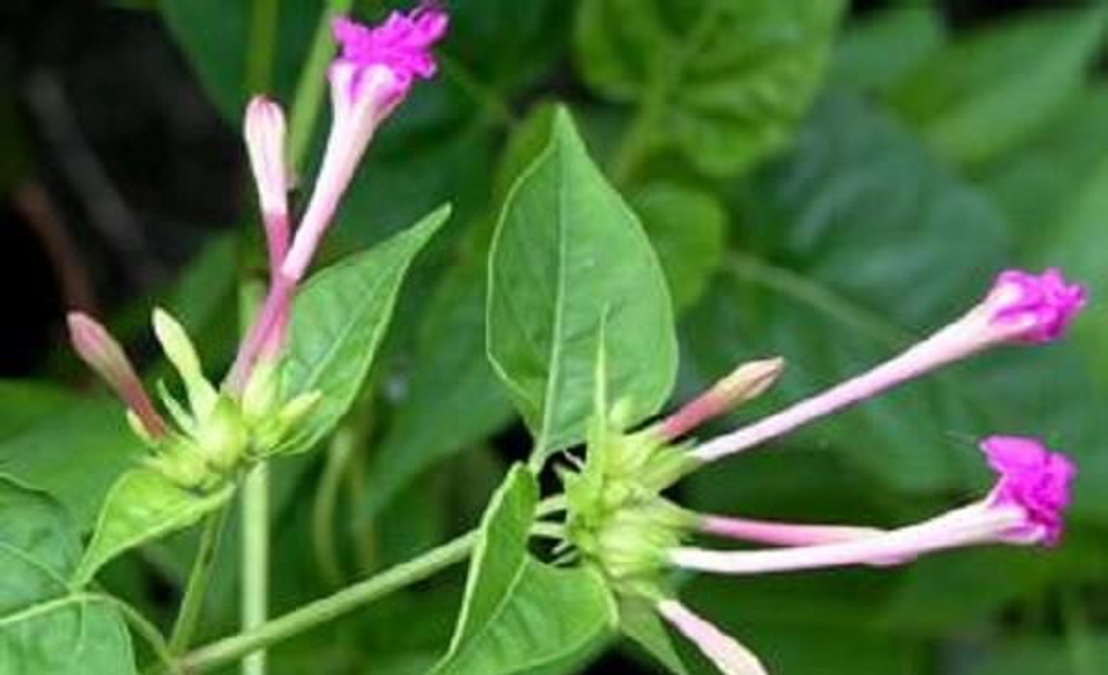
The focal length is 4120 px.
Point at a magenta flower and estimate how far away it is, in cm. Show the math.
Location: (942, 348)
Edge pixels: (694, 455), (1079, 285)
Apparent size = sqrt((1079 - 694)**2 + (455 - 285)**2) = 421 px
Physical size ~ 4.5 cm
Depth = focal length * physical size / apparent size = 4120 * 4.5 / 421 = 44.0 cm
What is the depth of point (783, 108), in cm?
59.7
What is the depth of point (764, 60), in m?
0.59
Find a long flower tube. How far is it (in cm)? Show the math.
Location: (966, 526)
Edge pixels: (674, 563), (1070, 481)
Apparent size = sqrt((1070 - 674)**2 + (563 - 481)**2) = 404 px
Physical size ~ 4.2 cm
Depth = focal length * physical size / apparent size = 4120 * 4.2 / 404 = 42.8 cm
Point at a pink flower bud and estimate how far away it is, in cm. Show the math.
Location: (269, 171)
Edge pixels: (259, 97), (280, 265)
Apparent size = sqrt((280 - 259)**2 + (265 - 97)**2) = 169 px
Physical size ~ 1.8 cm
Depth = focal length * physical size / apparent size = 4120 * 1.8 / 169 = 43.9 cm
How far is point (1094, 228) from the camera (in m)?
0.65
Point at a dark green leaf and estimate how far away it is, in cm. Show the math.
Location: (574, 296)
Edge pixels: (559, 115), (581, 437)
Apparent size = sqrt((581 - 559)**2 + (437 - 115)**2) = 323 px
Physical size ~ 3.6 cm
Depth = focal length * physical size / apparent size = 4120 * 3.6 / 323 = 45.9 cm
